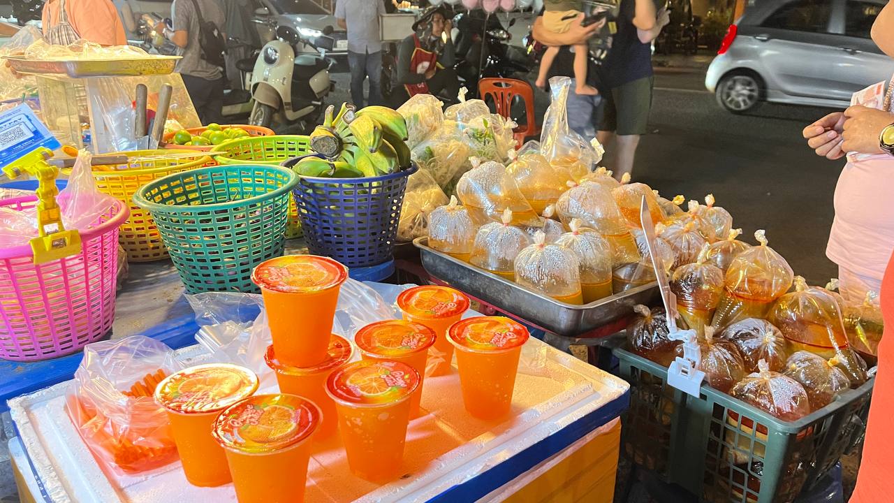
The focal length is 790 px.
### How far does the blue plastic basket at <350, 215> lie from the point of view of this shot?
1.76 m

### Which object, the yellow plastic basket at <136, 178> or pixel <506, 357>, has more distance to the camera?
The yellow plastic basket at <136, 178>

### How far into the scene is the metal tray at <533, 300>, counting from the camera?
1.63 m

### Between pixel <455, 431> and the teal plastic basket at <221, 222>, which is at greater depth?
The teal plastic basket at <221, 222>

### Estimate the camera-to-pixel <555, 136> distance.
2.34 m

